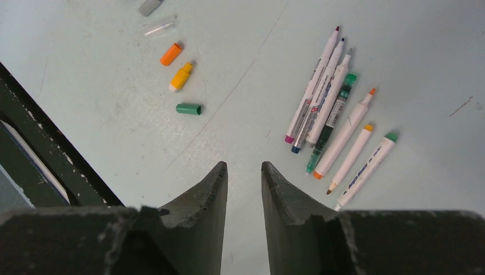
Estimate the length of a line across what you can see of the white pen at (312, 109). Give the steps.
Physical span ≈ 13.1 cm
Edges: (295, 152), (343, 38)
Span in the image = √((343 - 295)² + (152 - 38)²) = 124 px
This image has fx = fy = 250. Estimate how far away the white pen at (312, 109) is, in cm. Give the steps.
Distance from the camera = focal length · physical span / span in the image = 250 · 13.1 / 124 = 26.4 cm
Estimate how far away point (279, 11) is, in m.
0.275
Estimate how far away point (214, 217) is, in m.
0.096
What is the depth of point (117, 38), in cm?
33.7
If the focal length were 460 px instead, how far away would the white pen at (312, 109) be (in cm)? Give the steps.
Distance from the camera = focal length · physical span / span in the image = 460 · 13.1 / 124 = 48.6 cm
